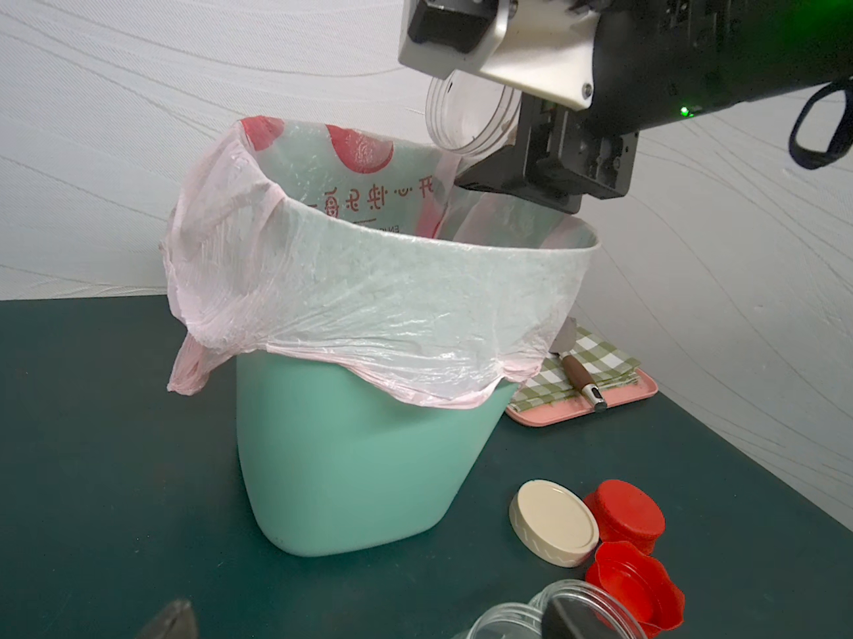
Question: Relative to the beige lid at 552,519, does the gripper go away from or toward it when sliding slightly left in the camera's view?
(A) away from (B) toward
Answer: A

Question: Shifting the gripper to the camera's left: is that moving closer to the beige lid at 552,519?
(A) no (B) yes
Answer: A

